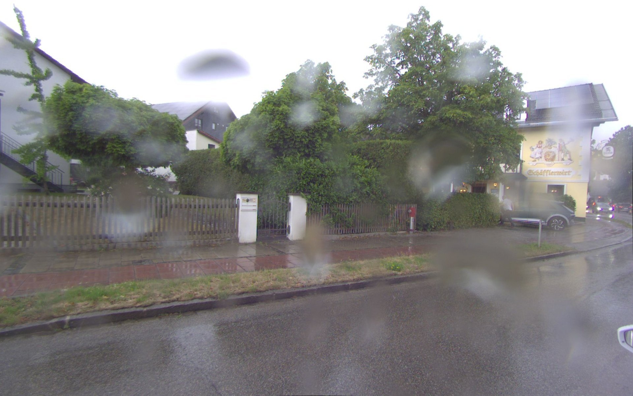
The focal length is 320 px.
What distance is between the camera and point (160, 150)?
10.7 m

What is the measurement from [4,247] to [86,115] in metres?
4.68

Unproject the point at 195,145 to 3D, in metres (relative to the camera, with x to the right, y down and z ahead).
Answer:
(-9.59, -4.12, 25.14)

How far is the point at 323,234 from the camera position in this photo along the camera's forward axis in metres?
10.1

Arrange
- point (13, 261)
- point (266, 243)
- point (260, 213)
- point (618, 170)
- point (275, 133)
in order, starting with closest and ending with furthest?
point (13, 261)
point (266, 243)
point (275, 133)
point (260, 213)
point (618, 170)

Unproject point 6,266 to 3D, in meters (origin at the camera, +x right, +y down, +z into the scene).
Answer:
(-5.25, 1.06, 5.46)

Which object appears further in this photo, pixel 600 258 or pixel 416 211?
pixel 416 211

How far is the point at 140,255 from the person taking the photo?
6693 millimetres

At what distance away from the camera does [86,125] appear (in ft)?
31.3

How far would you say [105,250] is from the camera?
272 inches

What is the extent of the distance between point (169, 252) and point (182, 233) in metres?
0.54

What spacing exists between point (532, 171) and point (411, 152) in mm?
17778

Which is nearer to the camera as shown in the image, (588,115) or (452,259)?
(452,259)

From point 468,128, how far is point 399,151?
11.7ft

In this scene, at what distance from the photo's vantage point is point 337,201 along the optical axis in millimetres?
10503

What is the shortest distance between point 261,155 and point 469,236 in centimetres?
791

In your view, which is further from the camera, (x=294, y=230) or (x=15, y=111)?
(x=15, y=111)

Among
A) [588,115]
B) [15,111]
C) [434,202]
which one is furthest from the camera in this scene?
[588,115]

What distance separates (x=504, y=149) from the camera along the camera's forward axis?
13786mm

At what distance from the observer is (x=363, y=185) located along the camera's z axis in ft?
35.8

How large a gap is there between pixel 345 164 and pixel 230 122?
3.78 m

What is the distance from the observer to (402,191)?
12.1 meters

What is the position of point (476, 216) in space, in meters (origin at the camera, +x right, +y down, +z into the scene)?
(7.61, 0.75, 15.64)
